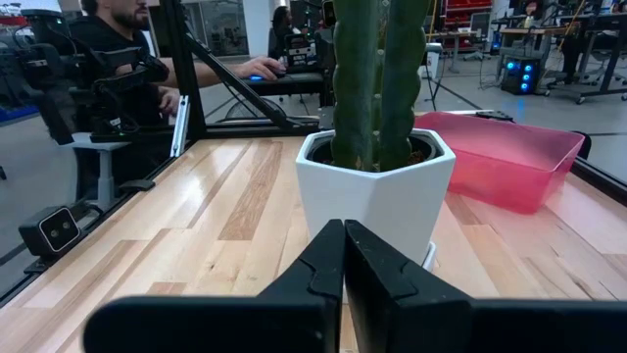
From where this photo was taken, how far away is the point at <310, 253> (m)? The point at <310, 253> sits about 0.078m away.
How far back from the lens is the point at <547, 181> (m)? Roughly 0.391m from the viewpoint.
I want to know how far the point at <148, 250> is from the camera. [m] That's 0.396m.
Measure how far the point at <383, 337> and the point at <506, 35> are from each other. [m] Just about 5.789m.
Depth of the point at <490, 234> from the viewer (m)? The depth is 0.387m.
